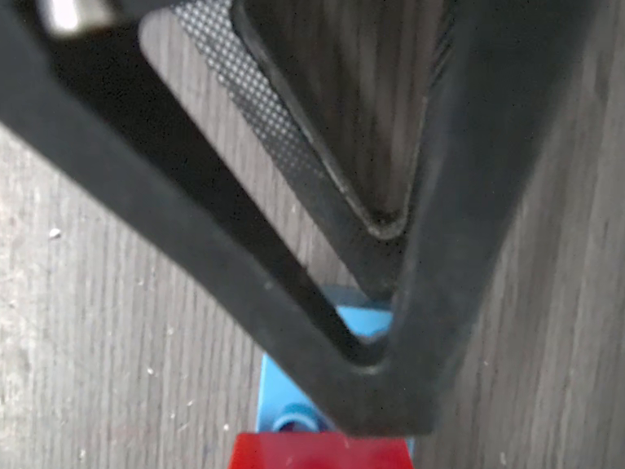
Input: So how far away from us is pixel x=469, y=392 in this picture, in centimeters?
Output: Around 12.5 centimeters.
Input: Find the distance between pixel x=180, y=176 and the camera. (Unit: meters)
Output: It's about 0.065 meters away.
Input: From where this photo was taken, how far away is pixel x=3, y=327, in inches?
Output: I'd say 5.0 inches.
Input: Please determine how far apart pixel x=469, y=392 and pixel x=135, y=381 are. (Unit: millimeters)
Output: Straight line: 77 millimeters.
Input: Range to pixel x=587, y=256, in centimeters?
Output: Somewhere near 12.1 centimeters.
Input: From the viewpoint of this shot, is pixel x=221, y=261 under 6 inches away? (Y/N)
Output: Y
